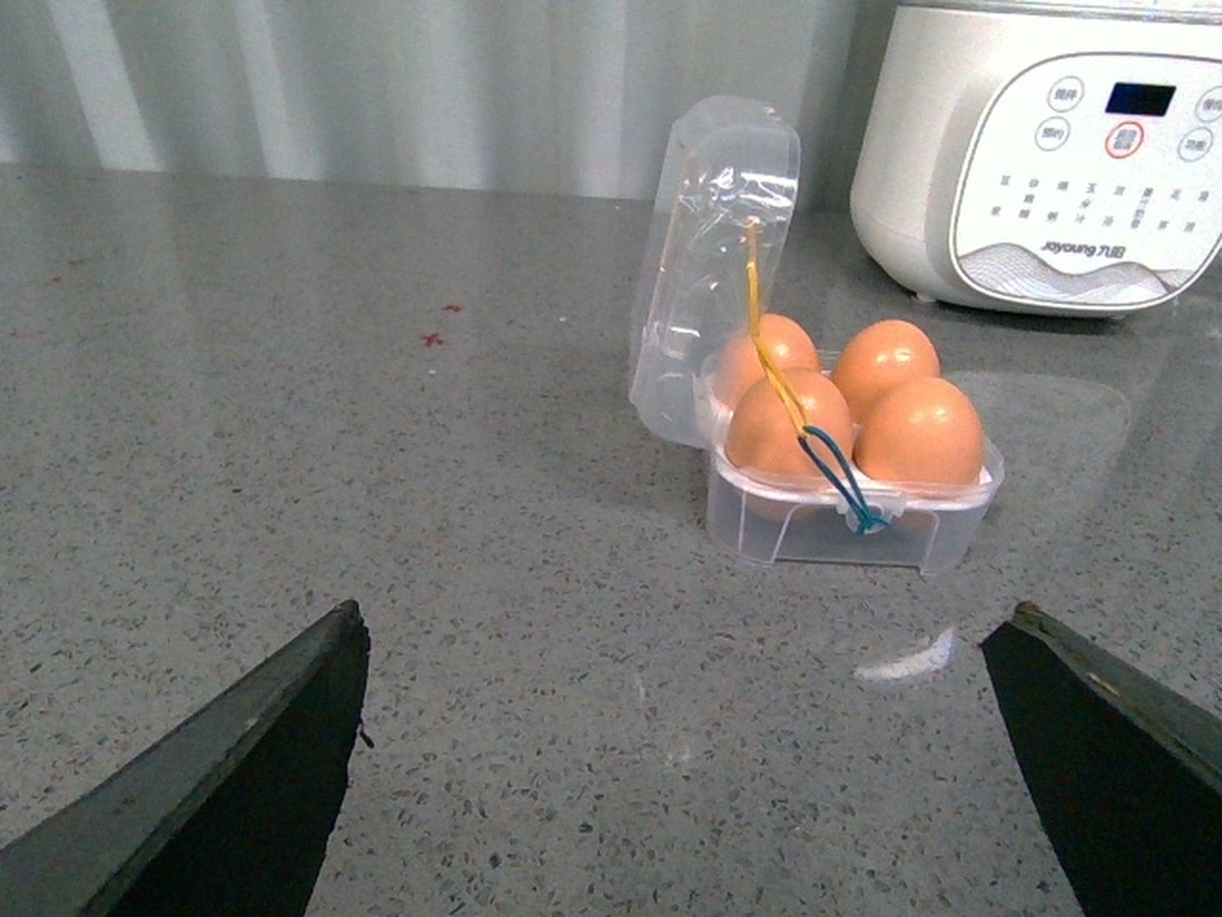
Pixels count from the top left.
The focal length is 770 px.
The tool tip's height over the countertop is 9.4 cm.
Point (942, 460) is 4.3 cm above the countertop.
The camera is 16.6 cm above the countertop.
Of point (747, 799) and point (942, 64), point (942, 64) is higher.
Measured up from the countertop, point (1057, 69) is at 14.2 cm.
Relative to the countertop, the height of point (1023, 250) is 5.2 cm.
